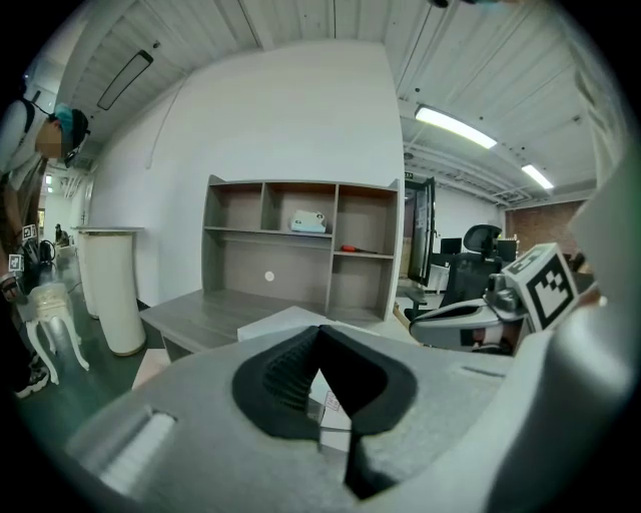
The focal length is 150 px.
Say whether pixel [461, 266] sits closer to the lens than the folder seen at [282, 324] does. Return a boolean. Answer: False
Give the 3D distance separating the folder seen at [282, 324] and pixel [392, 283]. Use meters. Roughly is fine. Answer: 0.45
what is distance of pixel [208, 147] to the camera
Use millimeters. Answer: 709
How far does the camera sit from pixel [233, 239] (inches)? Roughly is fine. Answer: 29
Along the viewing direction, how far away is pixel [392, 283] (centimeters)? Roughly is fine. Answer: 58
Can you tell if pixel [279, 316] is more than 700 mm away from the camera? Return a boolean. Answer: False
